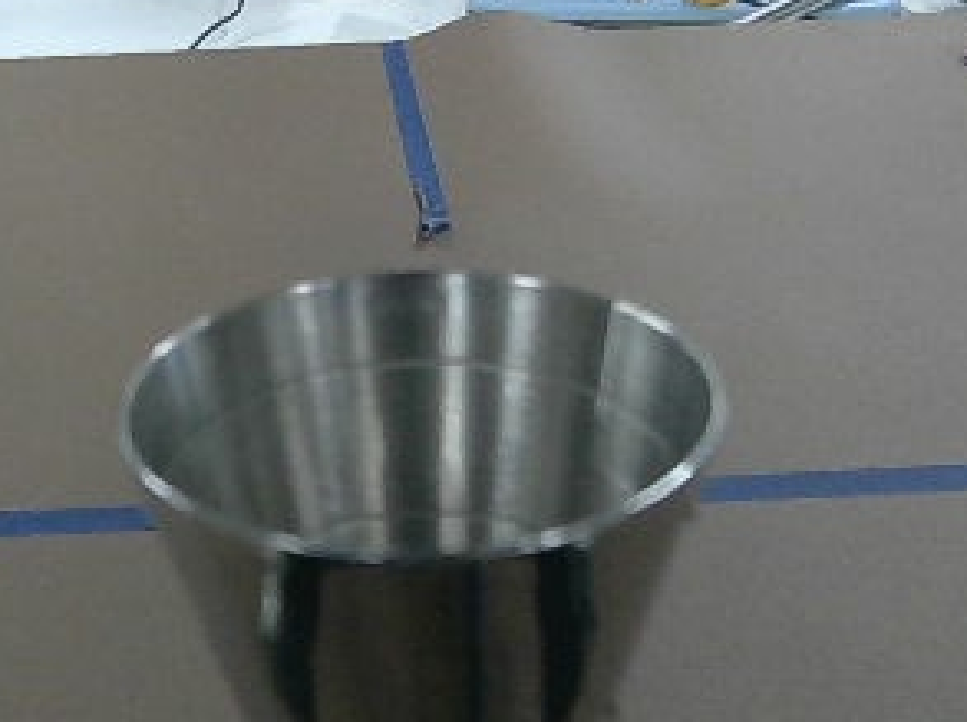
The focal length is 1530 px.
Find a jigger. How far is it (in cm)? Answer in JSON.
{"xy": [414, 476], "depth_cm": 14.8}
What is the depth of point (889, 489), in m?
0.327
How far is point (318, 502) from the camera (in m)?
0.147
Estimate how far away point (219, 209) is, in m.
0.506
